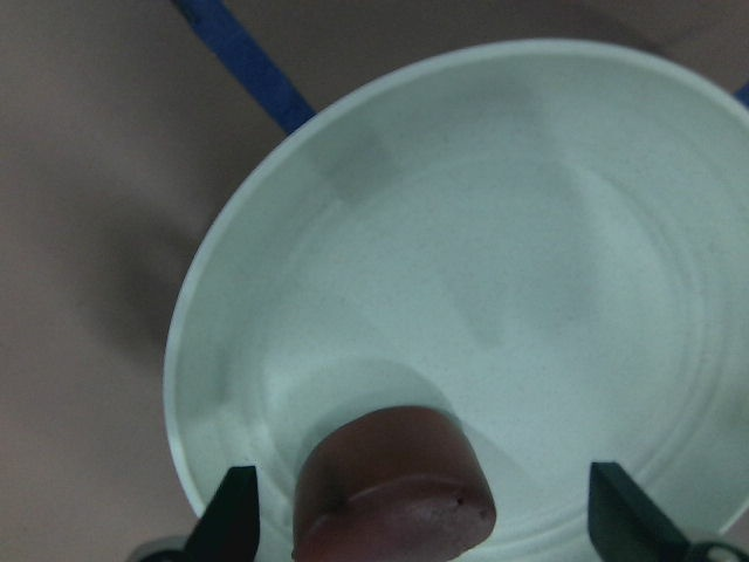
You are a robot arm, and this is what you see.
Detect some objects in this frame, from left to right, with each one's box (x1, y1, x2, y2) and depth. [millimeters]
- white plate: [165, 40, 749, 562]; 167 mm
- blue tape strip: [172, 0, 315, 133]; 138 mm
- reddish brown object: [294, 406, 496, 562]; 150 mm

